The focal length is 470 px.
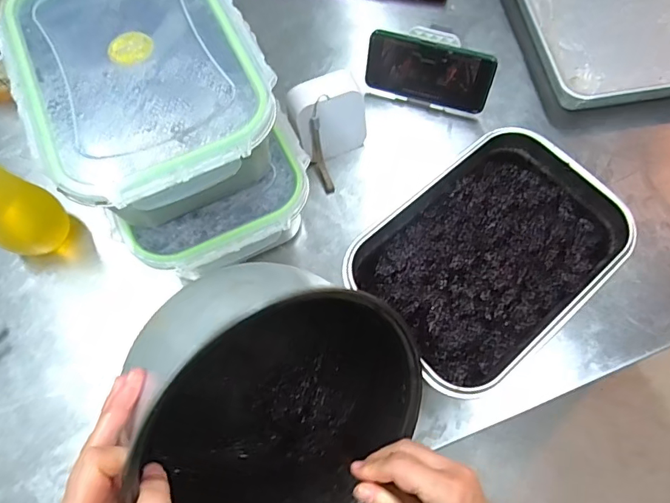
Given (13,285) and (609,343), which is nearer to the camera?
(609,343)

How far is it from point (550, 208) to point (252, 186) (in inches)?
13.11

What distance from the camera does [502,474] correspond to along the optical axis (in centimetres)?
128.4

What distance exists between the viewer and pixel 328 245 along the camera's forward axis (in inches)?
22.77

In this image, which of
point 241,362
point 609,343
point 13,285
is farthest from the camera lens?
point 13,285

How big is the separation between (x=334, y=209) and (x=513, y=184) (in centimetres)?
21.7

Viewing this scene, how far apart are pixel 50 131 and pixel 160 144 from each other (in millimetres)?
98

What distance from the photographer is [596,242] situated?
506mm

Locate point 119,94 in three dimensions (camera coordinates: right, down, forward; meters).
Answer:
(-0.187, -0.137, 0.422)

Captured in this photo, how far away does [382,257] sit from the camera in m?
0.511

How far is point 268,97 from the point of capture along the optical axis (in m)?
0.417

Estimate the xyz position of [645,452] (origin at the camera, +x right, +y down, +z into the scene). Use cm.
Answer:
(88.1, 57.1, 129.3)

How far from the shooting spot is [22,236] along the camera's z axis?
0.542 meters

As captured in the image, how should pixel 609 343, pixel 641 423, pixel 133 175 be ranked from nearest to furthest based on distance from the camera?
pixel 133 175, pixel 609 343, pixel 641 423

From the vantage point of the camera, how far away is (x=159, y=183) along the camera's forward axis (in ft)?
1.288

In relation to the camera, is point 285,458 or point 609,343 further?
point 609,343

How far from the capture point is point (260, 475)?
18.15 inches

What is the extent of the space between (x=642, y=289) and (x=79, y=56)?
25.30 inches

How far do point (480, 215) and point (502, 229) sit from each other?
28 mm

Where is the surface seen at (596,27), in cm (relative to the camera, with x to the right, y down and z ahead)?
(40.2, -34.4, 70.5)

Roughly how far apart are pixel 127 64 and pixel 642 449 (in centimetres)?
154.8

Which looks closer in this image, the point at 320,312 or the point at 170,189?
the point at 170,189

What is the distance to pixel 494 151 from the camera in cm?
54.2
